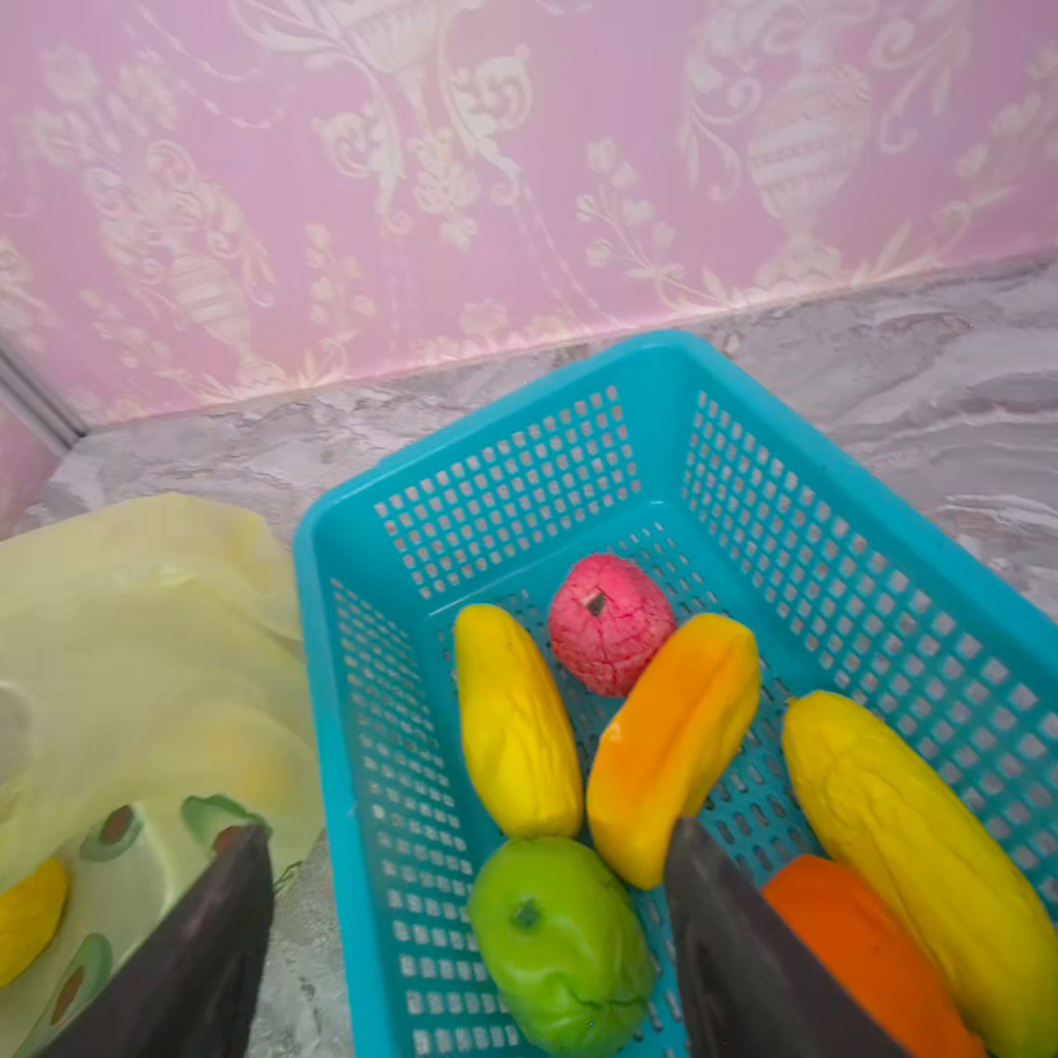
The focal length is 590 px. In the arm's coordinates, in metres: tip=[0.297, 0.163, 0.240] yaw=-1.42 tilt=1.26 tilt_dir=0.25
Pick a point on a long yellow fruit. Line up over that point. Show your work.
Long yellow fruit: pixel (678, 729)
Spot straight below the gripper: (603, 1008)
Offset right in the image ≈ 0.048 m
Offset up in the image ≈ 0.093 m
Image right, in the arm's axes = (cos(yaw), sin(yaw)) = (cos(-1.42), sin(-1.42)) = (0.150, -0.989)
Image up, in the arm's axes = (-sin(yaw), cos(yaw)) = (0.989, 0.150)
Move = offset right * image right + offset up * image up = 0.048 * (0.150, -0.989) + 0.093 * (0.989, 0.150) = (0.099, -0.034) m
Goal = tip + move = (0.297, 0.163) + (0.099, -0.034) = (0.396, 0.129) m
Length of the move = sqrt(0.099^2 + (-0.034)^2) = 0.105 m
Lined up before the move (within 0.02 m)? 0.105 >= 0.02, so no
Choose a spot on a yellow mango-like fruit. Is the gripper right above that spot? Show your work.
Yellow mango-like fruit: pixel (519, 736)
Spot straight below the gripper: (603, 1008)
Offset right in the image ≈ -0.024 m
Offset up in the image ≈ 0.101 m
Image right, in the arm's axes = (cos(yaw), sin(yaw)) = (cos(-1.42), sin(-1.42)) = (0.150, -0.989)
Image up, in the arm's axes = (-sin(yaw), cos(yaw)) = (0.989, 0.150)
Move = offset right * image right + offset up * image up = -0.024 * (0.150, -0.989) + 0.101 * (0.989, 0.150) = (0.096, 0.039) m
Goal = tip + move = (0.297, 0.163) + (0.096, 0.039) = (0.393, 0.202) m
Length of the move = sqrt(0.096^2 + 0.039^2) = 0.104 m
Lined up (within 0.02 m)? 0.104 >= 0.02, so no
